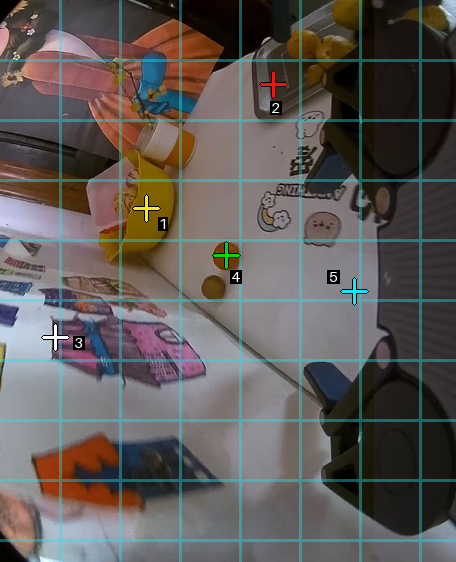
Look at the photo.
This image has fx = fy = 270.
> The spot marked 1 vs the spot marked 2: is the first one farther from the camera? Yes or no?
Yes.
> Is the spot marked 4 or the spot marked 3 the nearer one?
The spot marked 3.
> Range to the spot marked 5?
That's 0.187 metres.
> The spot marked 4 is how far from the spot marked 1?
Straight line: 0.198 metres.
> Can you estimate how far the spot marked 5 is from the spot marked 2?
It comes to 0.325 metres.
